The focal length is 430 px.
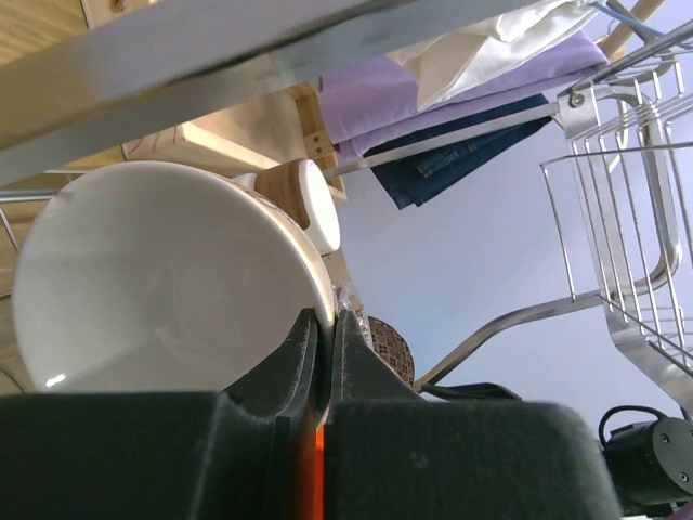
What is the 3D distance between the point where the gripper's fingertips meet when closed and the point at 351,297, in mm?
128

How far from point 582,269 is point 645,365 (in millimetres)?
497

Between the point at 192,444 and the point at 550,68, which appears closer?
the point at 192,444

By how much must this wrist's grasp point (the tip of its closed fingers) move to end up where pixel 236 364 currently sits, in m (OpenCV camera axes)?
(-0.039, 0.021, 0.022)

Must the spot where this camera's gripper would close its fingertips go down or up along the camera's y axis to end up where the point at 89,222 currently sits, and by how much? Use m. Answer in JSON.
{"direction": "up", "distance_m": 0.033}

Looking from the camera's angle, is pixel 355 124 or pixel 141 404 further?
pixel 355 124

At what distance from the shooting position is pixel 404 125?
53.1 centimetres

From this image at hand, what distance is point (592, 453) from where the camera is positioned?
0.105 feet

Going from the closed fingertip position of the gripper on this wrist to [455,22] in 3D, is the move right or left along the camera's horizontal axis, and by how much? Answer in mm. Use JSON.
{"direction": "right", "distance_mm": 22}

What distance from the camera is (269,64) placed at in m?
0.058

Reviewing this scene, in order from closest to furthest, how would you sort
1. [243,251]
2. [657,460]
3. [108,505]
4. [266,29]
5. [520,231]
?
[108,505]
[266,29]
[243,251]
[657,460]
[520,231]

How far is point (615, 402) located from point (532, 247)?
358 mm

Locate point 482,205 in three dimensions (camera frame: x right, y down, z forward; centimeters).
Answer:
(28.1, -12.6, 89.3)

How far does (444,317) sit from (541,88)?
1.825ft

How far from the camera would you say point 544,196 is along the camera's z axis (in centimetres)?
86.5

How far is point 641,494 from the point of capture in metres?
0.343

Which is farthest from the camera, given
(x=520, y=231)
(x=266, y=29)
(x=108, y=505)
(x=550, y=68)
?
(x=520, y=231)

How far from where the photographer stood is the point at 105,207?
139mm

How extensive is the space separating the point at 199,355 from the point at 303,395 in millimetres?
109

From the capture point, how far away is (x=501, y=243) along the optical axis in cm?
89.5

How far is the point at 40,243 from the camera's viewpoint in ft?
0.451

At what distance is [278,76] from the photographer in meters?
0.062

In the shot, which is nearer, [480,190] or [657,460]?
[657,460]

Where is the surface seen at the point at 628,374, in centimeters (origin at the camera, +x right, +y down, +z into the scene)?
(56.5, 22.0, 84.9)

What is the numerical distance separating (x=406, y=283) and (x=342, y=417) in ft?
3.029

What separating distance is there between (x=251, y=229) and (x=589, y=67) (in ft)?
1.598

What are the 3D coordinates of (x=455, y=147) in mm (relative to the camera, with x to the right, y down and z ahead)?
(158, -175, 629)
